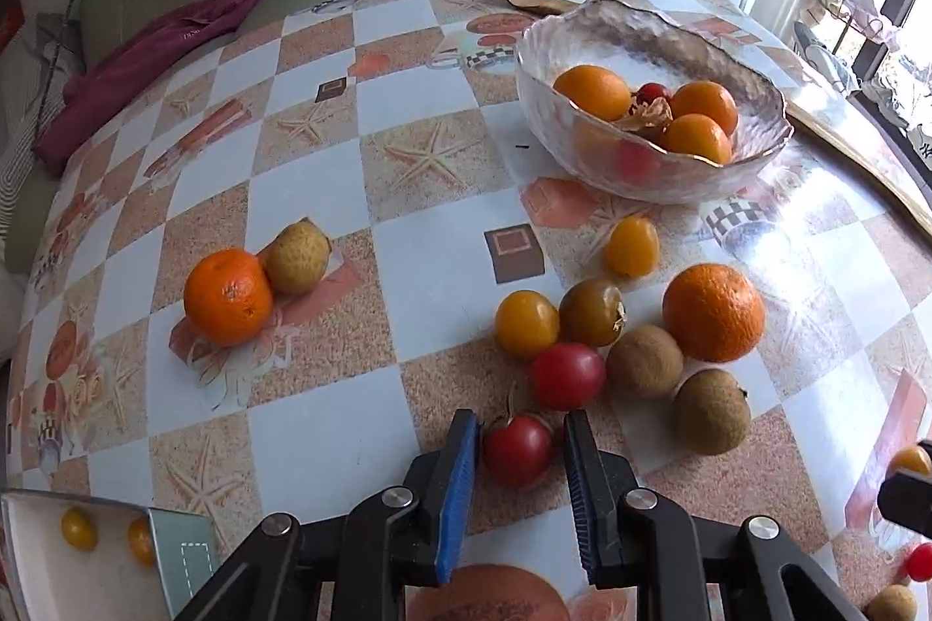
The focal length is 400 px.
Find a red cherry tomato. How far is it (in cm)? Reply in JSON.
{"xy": [517, 449], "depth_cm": 11.0}
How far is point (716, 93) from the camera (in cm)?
15.6
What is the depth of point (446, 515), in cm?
7.5
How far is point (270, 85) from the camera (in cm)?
21.6
